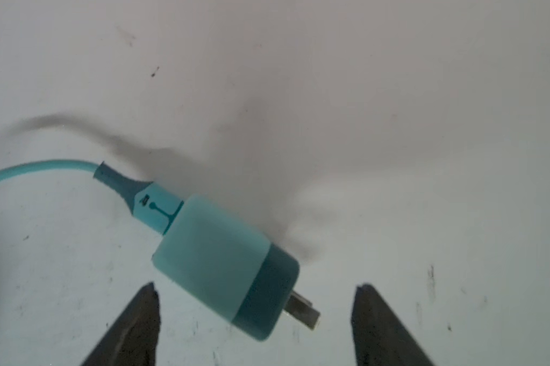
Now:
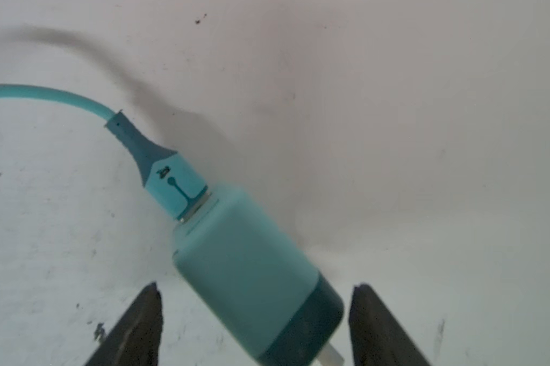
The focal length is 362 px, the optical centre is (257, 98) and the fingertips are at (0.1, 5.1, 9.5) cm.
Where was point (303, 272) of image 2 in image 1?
[257, 246]
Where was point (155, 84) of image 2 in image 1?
[129, 134]
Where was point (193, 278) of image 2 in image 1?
[172, 275]
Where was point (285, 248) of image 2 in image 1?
[240, 231]
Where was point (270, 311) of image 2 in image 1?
[235, 283]
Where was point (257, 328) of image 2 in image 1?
[226, 298]
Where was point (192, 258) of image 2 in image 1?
[165, 260]
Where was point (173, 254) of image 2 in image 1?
[152, 261]
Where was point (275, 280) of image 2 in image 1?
[236, 258]
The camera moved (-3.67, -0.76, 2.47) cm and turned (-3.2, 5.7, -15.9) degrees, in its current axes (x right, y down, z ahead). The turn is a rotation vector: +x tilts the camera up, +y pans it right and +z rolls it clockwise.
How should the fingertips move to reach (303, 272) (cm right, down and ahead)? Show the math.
In image 1: (257, 246)
Lens distortion: small
Corrected for the turn = (257, 246) rotated by (3.2, -5.7, 15.9) degrees = (184, 214)
Shift in x = 184 − 303 = -119 px
Pixels from centre = 184 − 257 = -73 px
Depth = (focal length × move right − pixels from centre × move ahead) / shift = (362 × (-3.67) − (-73) × 2.47) / (-119) = (-1328.54 − (-180.31)) / (-119) = -1148.23 / (-119) = 9.6 cm
Right of the camera ≈ 1.2 cm
Down from the camera ≈ 4.4 cm
Offset = (right, down, depth) − fingertips = (1.2, 4.4, 9.6) − (0.1, 5.1, 9.5) = (1.1, -0.7, 0.1) cm
If I closed now, would that point be between the fingertips? yes
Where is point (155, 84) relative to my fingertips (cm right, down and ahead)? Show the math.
In image 1: (129, 134)
Lens distortion: small
Corrected for the turn = (129, 134) rotated by (3.2, -5.7, 15.9) degrees = (85, 72)
Shift in x = 85 − 155 = -70 px
Pixels from centre = 85 − 257 = -172 px
Depth = (focal length × move right − pixels from centre × move ahead) / shift = (362 × (-3.67) − (-172) × 2.47) / (-70) = (-1328.54 − (-424.84)) / (-70) = -903.7 / (-70) = 12.9 cm
Right of the camera = (x − centre x) × depth / focal length = (155 − 257) × 12.9 / 362 = -3.6 cm
Down from the camera = (y − centre y) × depth / focal length = (84 − 98) × 12.9 / 362 = -0.5 cm
Offset = (right, down, depth) − fingertips = (-3.6, -0.5, 12.9) − (0.1, 5.1, 9.5) = (-3.7, -5.6, 3.4) cm
If I closed now, would that point be between the fingertips? no
